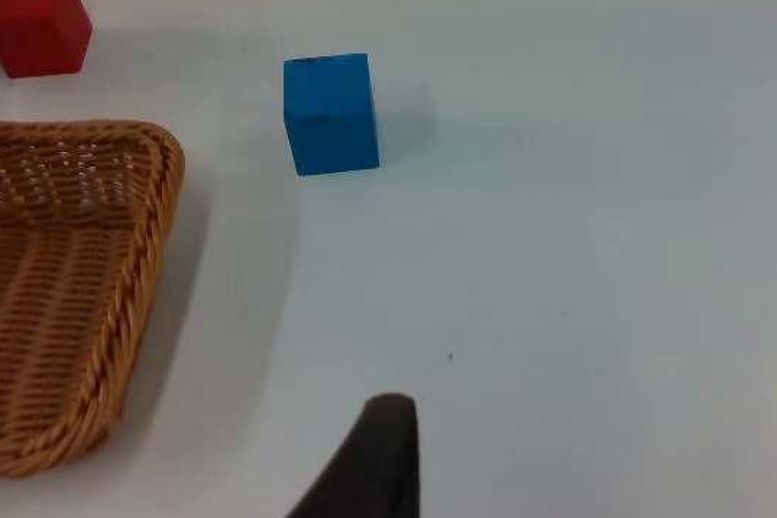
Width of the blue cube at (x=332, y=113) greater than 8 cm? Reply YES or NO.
NO
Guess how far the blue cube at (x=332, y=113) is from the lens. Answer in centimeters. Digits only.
49.2
